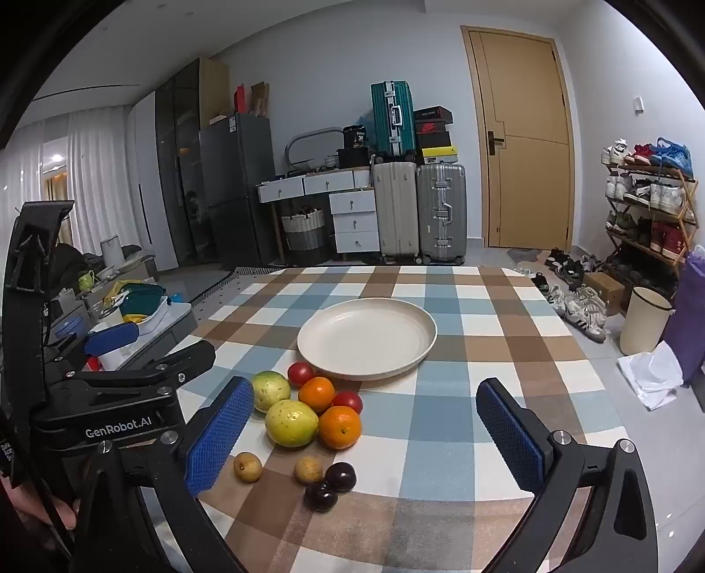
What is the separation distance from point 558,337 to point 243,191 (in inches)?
92.54

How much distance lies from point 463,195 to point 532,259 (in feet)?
2.759

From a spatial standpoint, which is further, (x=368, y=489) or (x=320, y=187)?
(x=320, y=187)

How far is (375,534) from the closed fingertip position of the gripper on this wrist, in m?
0.144

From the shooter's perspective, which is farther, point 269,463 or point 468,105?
point 468,105

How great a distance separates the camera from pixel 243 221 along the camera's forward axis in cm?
211.9

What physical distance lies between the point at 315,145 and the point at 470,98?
4.761 ft

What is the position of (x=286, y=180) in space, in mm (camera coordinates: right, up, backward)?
(-620, 981, -1886)

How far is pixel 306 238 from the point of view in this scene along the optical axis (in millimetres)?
2090

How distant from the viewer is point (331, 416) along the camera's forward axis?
232 mm

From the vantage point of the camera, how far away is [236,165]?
1878mm

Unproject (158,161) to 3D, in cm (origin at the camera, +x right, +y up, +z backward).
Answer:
(-233.8, 162.7, -205.4)

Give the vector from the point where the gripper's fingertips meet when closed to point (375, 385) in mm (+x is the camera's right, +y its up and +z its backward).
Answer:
(10, -58, -188)

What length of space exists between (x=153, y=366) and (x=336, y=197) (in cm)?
199.1

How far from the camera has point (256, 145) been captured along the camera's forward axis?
1968 millimetres

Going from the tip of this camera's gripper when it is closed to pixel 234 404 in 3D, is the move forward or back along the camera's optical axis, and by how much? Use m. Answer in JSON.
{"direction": "back", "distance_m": 0.038}

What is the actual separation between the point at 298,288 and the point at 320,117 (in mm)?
2198

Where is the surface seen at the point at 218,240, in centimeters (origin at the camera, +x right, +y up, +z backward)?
(-140.5, 62.6, -226.3)

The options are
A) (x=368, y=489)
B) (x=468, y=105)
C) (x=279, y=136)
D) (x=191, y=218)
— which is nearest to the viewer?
(x=368, y=489)

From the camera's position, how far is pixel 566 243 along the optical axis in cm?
202.5

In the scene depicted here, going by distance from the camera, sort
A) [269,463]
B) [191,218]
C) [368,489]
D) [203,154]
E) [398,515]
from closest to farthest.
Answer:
[398,515] < [368,489] < [269,463] < [203,154] < [191,218]

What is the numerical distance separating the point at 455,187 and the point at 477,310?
151.4 cm

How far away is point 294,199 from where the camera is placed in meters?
2.261

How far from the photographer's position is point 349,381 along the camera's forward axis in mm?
326

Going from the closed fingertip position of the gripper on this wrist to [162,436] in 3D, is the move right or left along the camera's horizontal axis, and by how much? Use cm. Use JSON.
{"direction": "left", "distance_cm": 6.7}

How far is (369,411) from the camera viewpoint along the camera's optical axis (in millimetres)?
280

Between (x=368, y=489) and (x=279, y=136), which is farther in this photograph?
(x=279, y=136)
